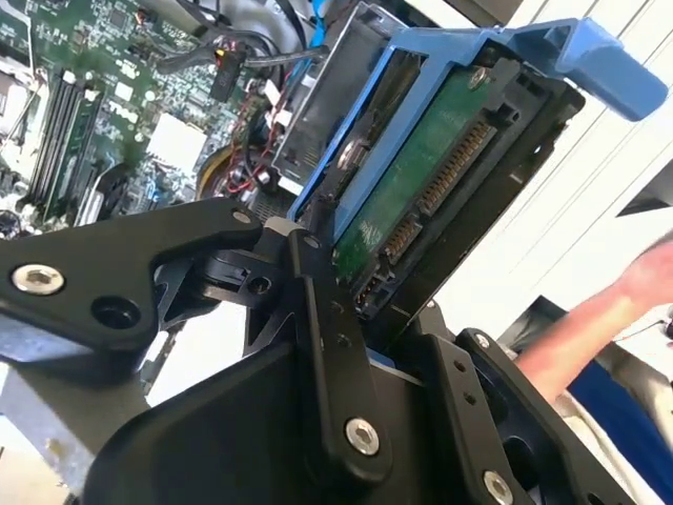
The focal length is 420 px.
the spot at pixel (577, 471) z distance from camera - 0.081 meters.
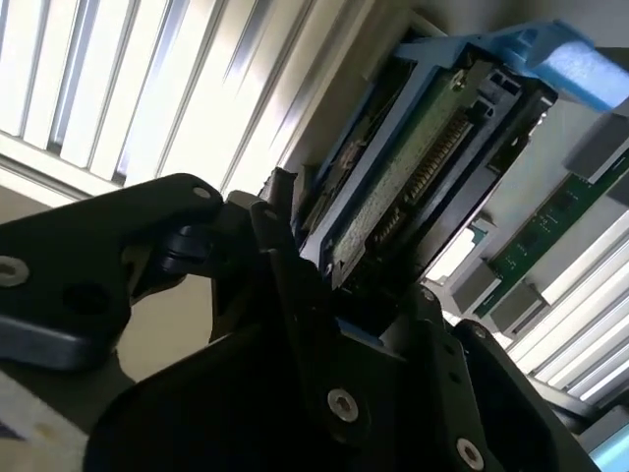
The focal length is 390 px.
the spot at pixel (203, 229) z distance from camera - 0.094 meters.
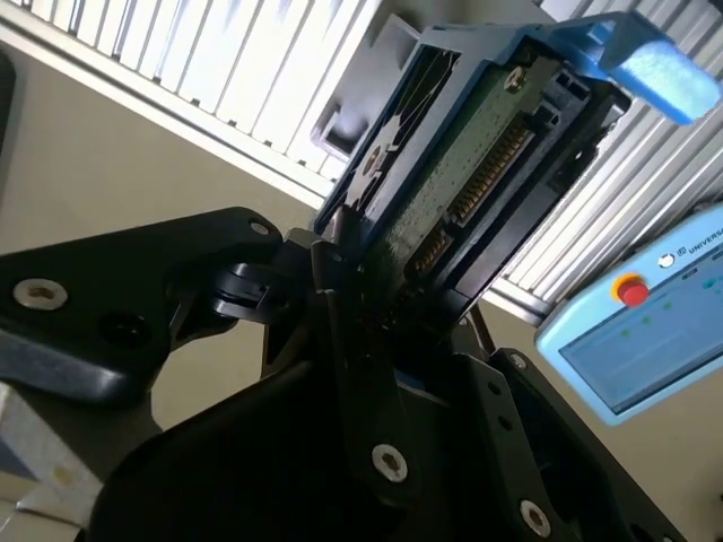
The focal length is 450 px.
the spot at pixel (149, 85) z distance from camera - 0.436 meters.
